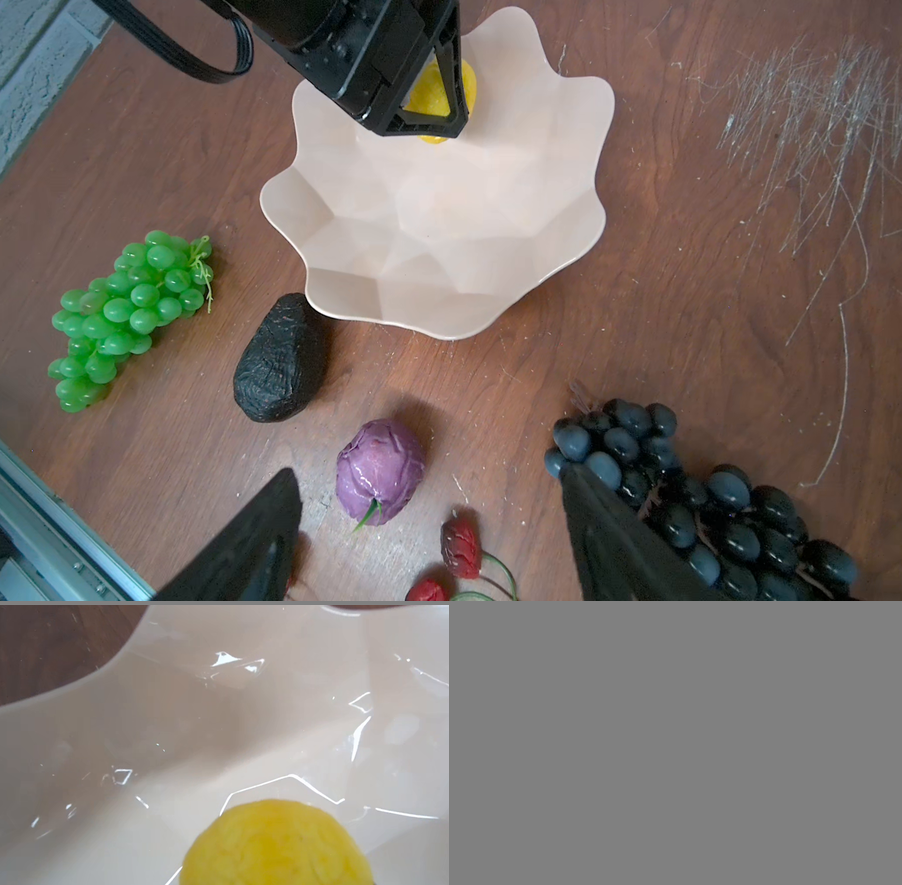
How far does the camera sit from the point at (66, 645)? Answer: 0.158 m.
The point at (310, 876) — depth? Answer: 0.065 m.
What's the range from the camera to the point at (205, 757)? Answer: 0.149 m.
